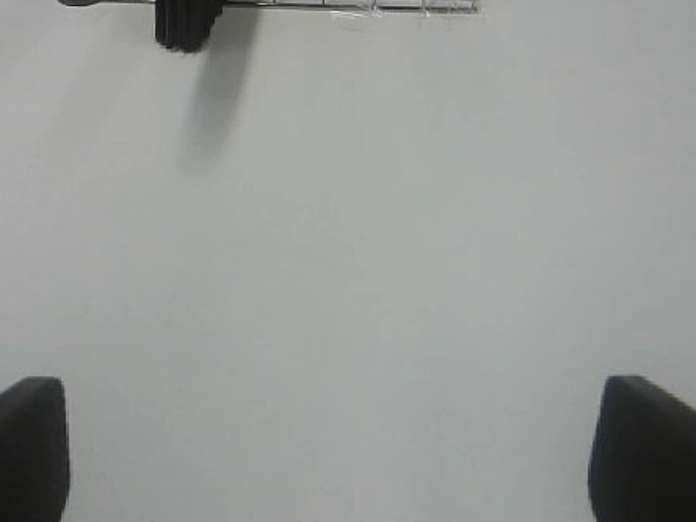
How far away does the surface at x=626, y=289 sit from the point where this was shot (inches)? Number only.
16.4

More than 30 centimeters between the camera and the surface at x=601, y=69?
yes

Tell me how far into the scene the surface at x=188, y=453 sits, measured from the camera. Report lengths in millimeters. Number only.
363

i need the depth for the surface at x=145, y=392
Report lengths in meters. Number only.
0.382

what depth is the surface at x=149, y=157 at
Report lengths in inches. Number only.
18.8

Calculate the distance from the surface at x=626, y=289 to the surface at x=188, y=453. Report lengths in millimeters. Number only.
237

